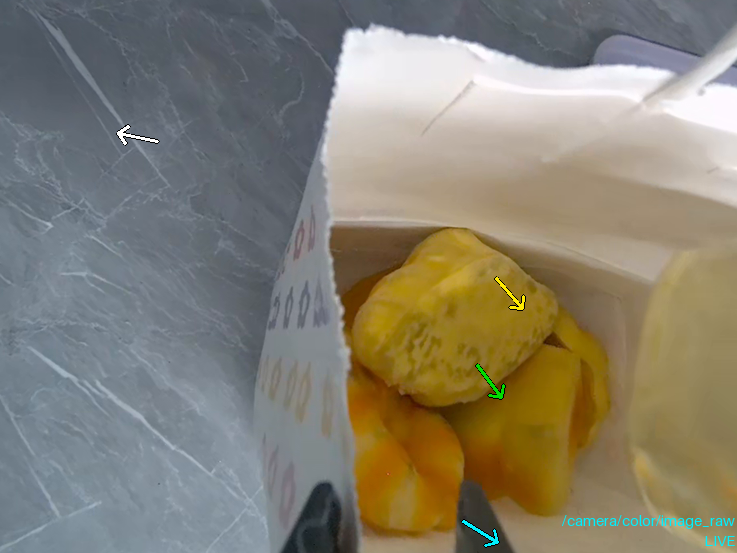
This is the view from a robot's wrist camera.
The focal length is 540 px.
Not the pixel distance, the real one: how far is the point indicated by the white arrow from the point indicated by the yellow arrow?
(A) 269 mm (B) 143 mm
(A) 269 mm
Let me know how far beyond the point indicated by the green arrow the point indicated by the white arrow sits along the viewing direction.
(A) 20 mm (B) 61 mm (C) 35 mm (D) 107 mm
(B) 61 mm
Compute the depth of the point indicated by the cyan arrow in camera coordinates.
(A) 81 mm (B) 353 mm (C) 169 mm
(A) 81 mm
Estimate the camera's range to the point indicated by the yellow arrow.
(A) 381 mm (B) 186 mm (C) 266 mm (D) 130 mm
(C) 266 mm
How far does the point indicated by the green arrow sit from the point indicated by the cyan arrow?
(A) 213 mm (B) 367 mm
(A) 213 mm
